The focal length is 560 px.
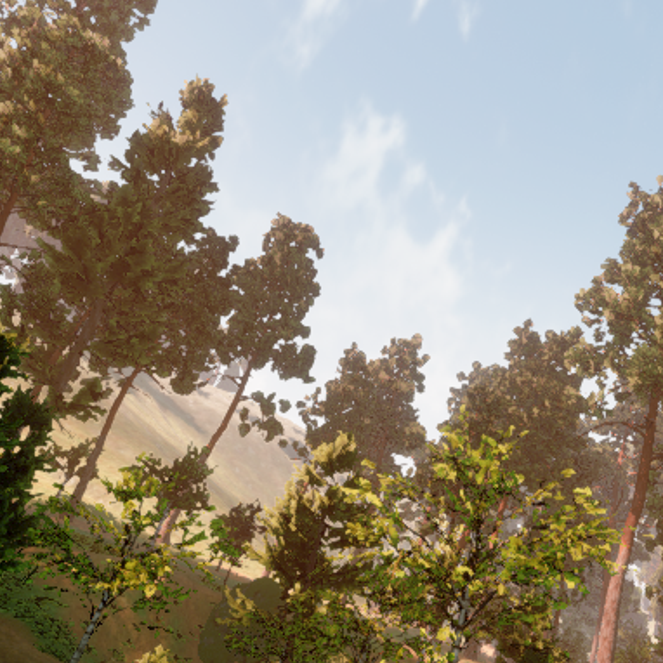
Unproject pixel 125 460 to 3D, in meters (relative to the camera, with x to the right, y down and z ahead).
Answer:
(-22.16, 14.87, 64.79)

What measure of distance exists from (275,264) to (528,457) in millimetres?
32526

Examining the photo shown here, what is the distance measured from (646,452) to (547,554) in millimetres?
40170

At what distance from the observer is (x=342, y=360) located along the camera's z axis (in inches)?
2279

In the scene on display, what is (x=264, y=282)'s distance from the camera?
174ft

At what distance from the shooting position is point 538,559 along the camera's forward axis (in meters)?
15.5

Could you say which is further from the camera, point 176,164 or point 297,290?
point 297,290

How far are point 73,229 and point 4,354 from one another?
84.5ft

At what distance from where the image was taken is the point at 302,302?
48.7 metres

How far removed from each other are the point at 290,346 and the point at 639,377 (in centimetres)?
2980

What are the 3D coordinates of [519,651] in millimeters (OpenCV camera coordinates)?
(10841, 18444, 28710)

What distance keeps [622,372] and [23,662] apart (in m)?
50.1

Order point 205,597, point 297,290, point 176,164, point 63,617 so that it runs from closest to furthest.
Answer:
point 63,617, point 205,597, point 176,164, point 297,290

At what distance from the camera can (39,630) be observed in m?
24.4

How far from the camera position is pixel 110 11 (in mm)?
51012

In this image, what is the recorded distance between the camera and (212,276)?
47280 mm

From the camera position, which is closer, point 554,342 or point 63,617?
point 63,617

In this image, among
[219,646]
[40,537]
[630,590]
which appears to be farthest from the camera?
[630,590]

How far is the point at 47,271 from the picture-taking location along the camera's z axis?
128ft

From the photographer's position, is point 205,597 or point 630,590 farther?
point 630,590

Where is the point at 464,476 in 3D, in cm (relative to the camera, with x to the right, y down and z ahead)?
(578, 627, 2263)

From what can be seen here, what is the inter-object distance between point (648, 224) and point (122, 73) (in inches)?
1895

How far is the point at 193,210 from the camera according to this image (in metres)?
43.0
